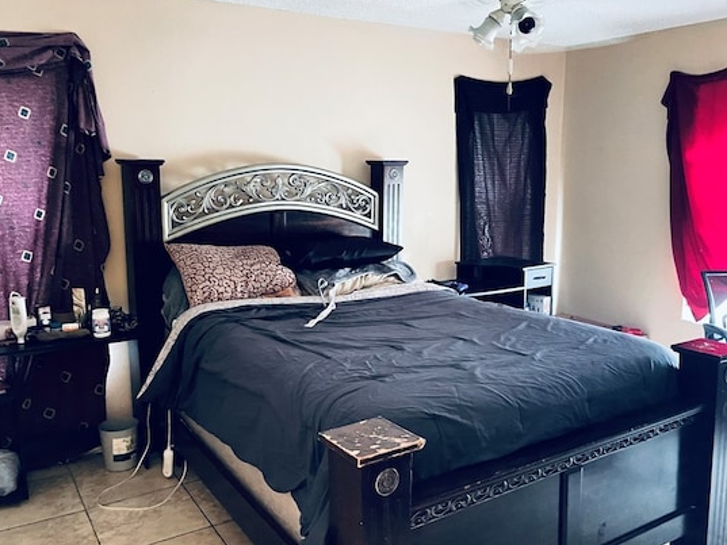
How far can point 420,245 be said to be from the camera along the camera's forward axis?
185 inches

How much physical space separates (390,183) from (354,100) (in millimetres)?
589

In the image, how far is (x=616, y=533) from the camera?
2.28 metres

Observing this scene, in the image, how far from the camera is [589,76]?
5.03m

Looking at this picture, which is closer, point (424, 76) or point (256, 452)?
point (256, 452)

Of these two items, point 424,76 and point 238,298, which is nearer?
point 238,298

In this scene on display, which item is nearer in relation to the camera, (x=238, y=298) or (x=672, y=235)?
(x=238, y=298)

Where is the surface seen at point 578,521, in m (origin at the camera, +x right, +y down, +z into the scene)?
(0.71, 0.82, 2.13)

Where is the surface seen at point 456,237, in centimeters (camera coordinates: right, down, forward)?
(70, -26, 488)

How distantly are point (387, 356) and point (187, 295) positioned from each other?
1244mm

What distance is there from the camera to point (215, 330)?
291 centimetres

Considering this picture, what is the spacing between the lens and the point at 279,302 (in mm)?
3313

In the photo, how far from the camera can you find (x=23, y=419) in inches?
130

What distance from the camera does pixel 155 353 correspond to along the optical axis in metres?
3.48

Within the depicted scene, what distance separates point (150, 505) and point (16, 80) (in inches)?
82.8

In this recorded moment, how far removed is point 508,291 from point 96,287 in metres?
2.67

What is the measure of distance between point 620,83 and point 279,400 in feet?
12.7

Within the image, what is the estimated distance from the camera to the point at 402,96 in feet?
14.7

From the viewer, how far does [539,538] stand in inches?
80.7

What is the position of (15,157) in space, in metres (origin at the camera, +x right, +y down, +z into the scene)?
(-1.69, -0.56, 3.18)

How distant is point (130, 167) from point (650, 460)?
9.00ft

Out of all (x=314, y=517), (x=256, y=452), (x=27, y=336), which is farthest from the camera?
(x=27, y=336)

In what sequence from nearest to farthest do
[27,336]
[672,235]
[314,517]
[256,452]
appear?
[314,517], [256,452], [27,336], [672,235]
